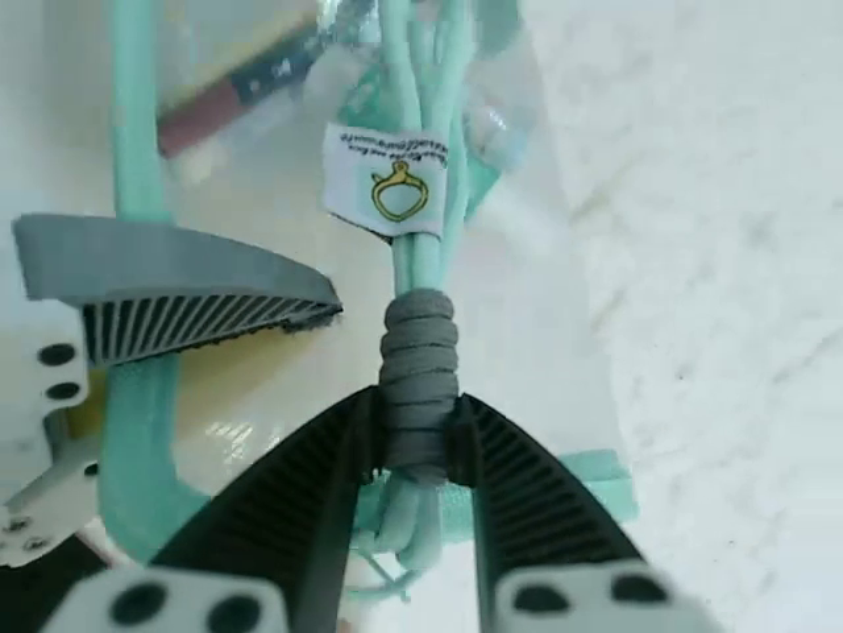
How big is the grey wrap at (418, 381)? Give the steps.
Actual size ≈ 4.2 cm
Edges: (418, 289), (418, 480)
Size in the image = 480 − 289 = 191 px
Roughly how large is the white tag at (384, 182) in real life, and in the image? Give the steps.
Actual size ≈ 2.9 cm
Edges: (325, 177), (446, 188)
Size in the image = √((446 − 325)² + (188 − 177)²) = 121 px
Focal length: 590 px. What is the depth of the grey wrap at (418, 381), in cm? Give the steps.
Depth = focal length × actual size / size in the image = 590 × 4.2 / 191 = 13.0 cm
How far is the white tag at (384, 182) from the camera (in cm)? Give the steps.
Depth = focal length × actual size / size in the image = 590 × 2.9 / 121 = 14.1 cm
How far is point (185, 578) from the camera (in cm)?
7.6
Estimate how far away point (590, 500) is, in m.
0.097
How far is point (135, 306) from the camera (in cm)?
11.6
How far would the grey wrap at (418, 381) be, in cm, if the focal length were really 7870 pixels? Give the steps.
Depth = focal length × actual size / size in the image = 7870 × 4.2 / 191 = 173.1 cm
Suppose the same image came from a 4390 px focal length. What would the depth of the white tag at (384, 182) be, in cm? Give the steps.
Depth = focal length × actual size / size in the image = 4390 × 2.9 / 121 = 105.2 cm
